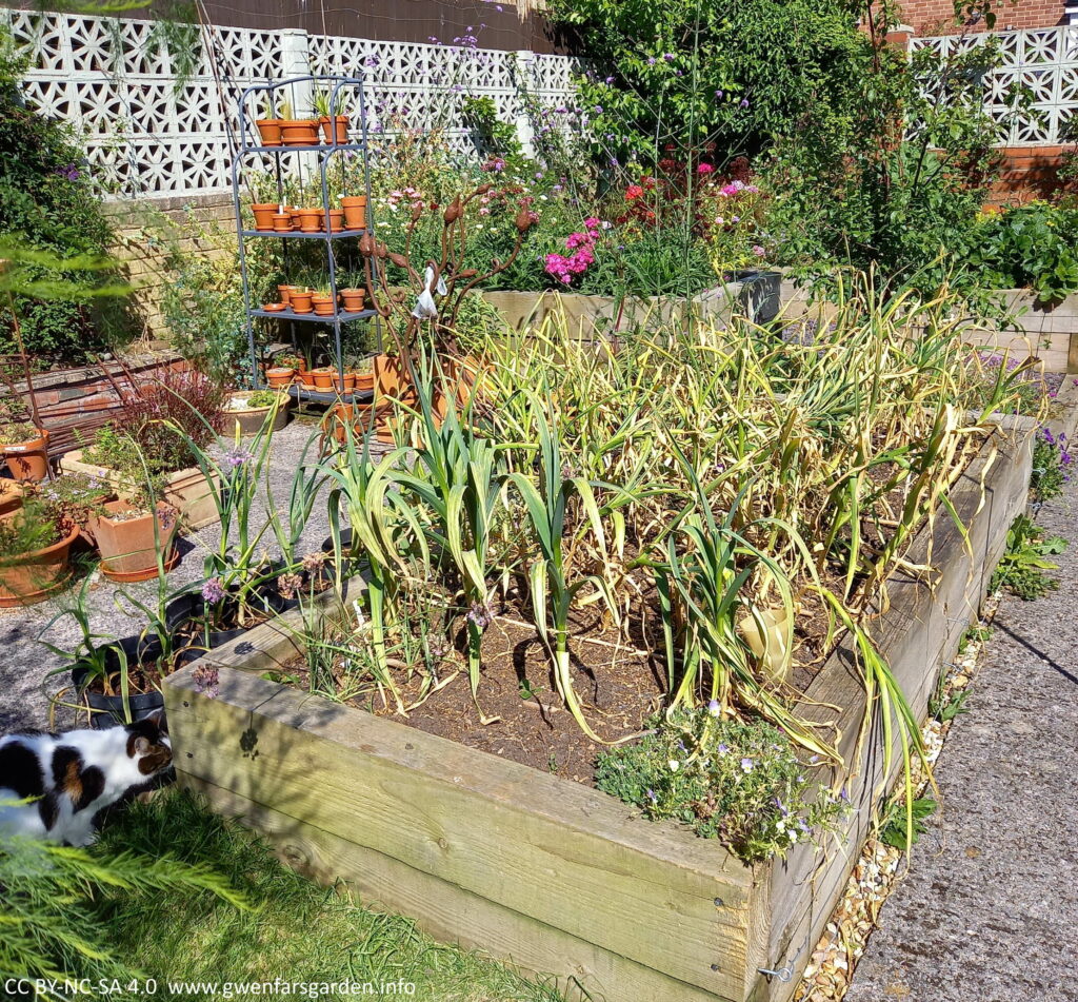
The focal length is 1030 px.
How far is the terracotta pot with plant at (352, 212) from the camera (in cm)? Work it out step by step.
Edge pixels: (353, 195), (353, 230)
Physical span ≈ 20.8 cm
Span in pixels = 230 - 195 = 35 px
Distance = focal length × physical span / span in pixels = 1030 × 20.8 / 35 = 612.1 cm
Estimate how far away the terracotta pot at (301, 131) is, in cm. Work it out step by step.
Edge pixels: (281, 133), (318, 133)
Physical span ≈ 22.0 cm
Span in pixels = 318 - 281 = 37 px
Distance = focal length × physical span / span in pixels = 1030 × 22.0 / 37 = 612.4 cm
